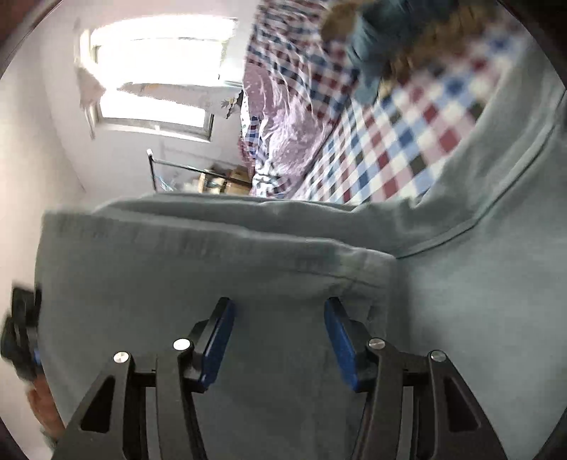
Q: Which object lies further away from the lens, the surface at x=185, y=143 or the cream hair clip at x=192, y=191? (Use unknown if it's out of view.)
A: unknown
Q: At which pixel can you see a checked bedsheet, and how far away, in millimetres? (Use unknown if it's out of view.)
A: x=389, y=141, 249 mm
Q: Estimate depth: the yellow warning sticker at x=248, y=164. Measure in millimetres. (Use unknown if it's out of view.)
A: unknown
Q: please estimate depth for the surface at x=350, y=149
Measure in millimetres.
A: around 365 mm
